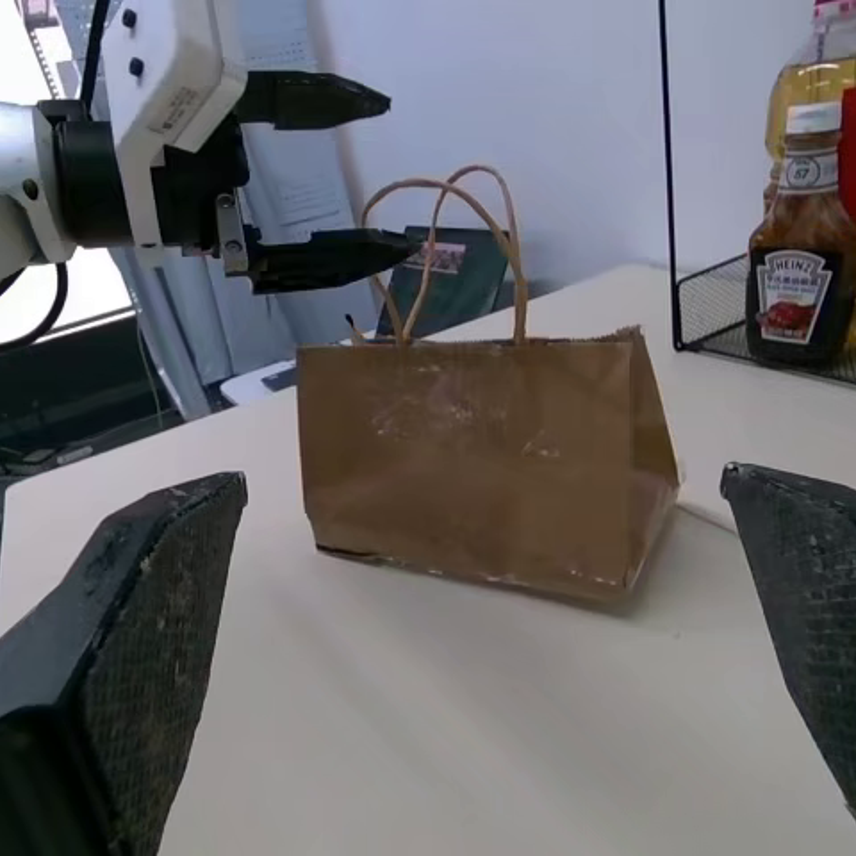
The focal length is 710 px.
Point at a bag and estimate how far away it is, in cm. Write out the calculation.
Location: (473, 453)
Endpoints: (332, 346), (661, 410)
Span in pixels = √((661 − 332)² + (410 − 346)²) = 335 px
Real span ≈ 17.5 cm
Depth = focal length × real span ÷ span in pixels = 710 × 17.5 ÷ 335 = 37.1 cm
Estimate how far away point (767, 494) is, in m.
0.091
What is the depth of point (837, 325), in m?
0.525
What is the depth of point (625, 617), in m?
0.343
